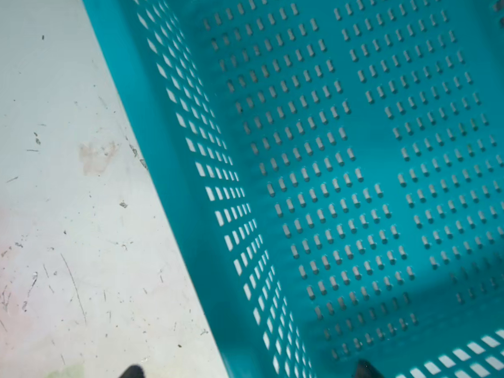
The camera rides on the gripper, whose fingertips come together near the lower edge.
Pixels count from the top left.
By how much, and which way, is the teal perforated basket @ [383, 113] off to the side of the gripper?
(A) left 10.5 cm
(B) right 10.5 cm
(B)

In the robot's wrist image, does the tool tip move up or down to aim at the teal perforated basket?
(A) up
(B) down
(A)

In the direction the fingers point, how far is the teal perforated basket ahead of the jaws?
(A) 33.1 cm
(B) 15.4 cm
(B)

